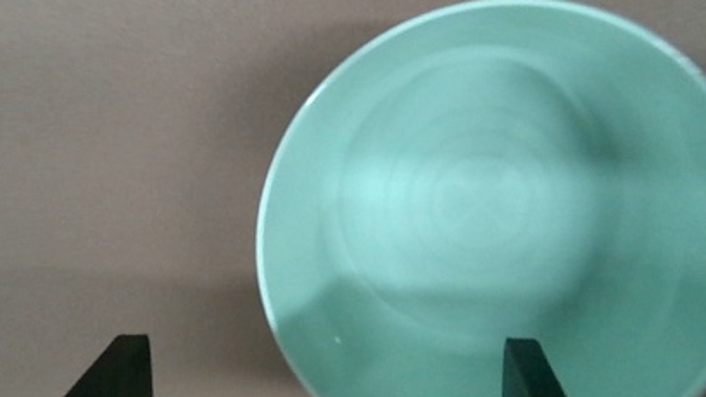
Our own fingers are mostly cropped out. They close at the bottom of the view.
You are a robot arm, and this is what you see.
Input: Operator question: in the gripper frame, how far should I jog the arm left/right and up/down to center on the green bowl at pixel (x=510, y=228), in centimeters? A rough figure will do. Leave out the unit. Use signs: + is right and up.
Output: (5, 3)
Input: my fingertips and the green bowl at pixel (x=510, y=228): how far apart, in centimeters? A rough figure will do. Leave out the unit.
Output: 7
